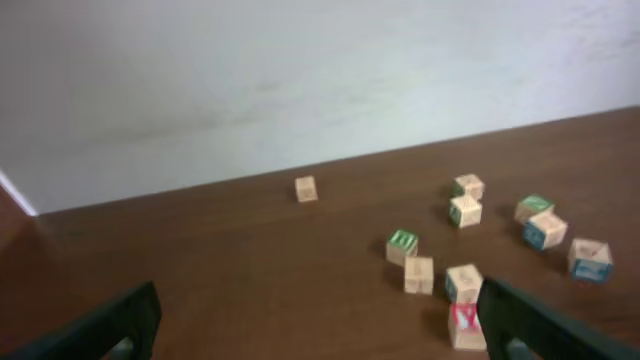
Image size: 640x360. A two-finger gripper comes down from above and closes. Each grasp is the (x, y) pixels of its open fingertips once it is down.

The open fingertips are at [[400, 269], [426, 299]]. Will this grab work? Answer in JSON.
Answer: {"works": true}

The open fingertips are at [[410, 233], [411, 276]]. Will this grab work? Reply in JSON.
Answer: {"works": false, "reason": "finger_hits_object"}

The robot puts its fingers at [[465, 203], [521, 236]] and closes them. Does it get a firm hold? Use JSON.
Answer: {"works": false, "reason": "finger_hits_object"}

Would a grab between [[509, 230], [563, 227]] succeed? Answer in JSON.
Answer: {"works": true}

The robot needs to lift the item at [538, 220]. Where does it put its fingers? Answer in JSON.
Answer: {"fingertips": [[505, 210], [572, 245]]}

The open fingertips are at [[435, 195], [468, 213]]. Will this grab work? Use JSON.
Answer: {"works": false, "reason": "finger_hits_object"}

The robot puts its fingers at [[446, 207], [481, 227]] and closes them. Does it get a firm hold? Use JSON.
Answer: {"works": true}

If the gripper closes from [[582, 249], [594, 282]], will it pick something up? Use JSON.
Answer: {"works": true}

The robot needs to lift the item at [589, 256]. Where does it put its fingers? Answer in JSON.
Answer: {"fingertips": [[557, 259], [615, 270]]}

